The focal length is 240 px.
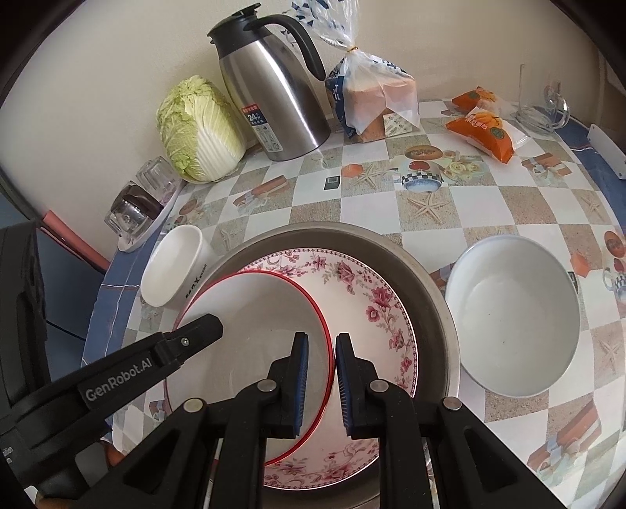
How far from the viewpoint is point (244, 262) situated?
8.24 inches

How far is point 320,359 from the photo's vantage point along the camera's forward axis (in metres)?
0.131

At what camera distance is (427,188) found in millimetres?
245

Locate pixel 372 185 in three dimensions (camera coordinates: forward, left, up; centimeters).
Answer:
(27.4, -6.8, 11.0)

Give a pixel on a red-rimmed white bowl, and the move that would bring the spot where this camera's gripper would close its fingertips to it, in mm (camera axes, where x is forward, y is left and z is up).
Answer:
(254, 313), offset (22, 42, 12)

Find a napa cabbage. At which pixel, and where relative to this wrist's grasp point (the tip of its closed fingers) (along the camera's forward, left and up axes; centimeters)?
[199,129], offset (17.5, 19.3, 27.5)

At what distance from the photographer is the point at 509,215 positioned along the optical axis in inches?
7.57

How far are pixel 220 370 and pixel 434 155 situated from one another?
0.338 meters

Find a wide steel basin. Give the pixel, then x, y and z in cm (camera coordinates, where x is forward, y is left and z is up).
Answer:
(426, 274), at (14.6, -7.1, 0.1)

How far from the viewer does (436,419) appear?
63mm

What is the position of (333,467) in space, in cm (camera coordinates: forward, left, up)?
(11.4, -1.0, -11.8)

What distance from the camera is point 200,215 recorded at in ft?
1.262

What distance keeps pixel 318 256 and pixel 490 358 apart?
0.159 m

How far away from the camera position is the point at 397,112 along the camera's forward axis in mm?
261

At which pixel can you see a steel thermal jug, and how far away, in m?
(273,90), 0.267 m

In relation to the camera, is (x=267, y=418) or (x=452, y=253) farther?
(x=452, y=253)

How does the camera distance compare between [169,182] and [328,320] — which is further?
[169,182]

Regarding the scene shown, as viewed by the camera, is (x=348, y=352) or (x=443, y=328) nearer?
(x=348, y=352)

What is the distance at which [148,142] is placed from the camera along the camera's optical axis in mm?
461

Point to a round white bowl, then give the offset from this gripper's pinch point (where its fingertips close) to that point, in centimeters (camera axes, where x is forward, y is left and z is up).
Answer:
[513,317], offset (1.4, -15.5, 0.3)

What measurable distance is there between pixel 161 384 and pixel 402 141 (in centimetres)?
48.1

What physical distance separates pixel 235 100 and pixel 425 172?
0.302m

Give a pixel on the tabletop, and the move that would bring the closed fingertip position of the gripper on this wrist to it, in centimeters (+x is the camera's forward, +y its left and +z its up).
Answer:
(488, 219), offset (7.2, -17.9, 9.7)
